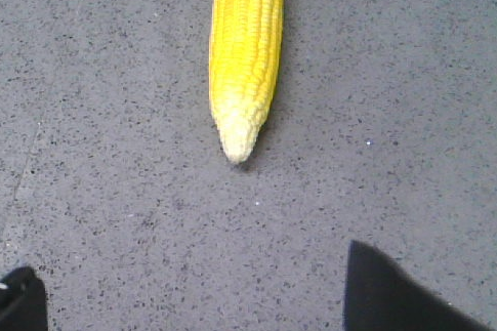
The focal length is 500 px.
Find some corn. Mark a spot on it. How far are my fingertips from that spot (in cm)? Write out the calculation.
Where the fingertips would meet: pixel (202, 299), depth ≈ 11.7 cm
Corn: pixel (248, 3), depth ≈ 34.0 cm
Forward = object depth - fingertip depth = 34.0 - 11.7 = 22.3 cm
Right of the fingertips ≈ 3.7 cm
Down from the fingertips ≈ -13.8 cm
Distance = sqrt(forward^2 + right^2 + down^2) = sqrt(22.3^2 + 3.7^2 + (-13.8)^2) = 26.5 cm
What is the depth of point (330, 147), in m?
0.329
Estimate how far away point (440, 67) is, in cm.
36.5
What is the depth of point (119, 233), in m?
0.296
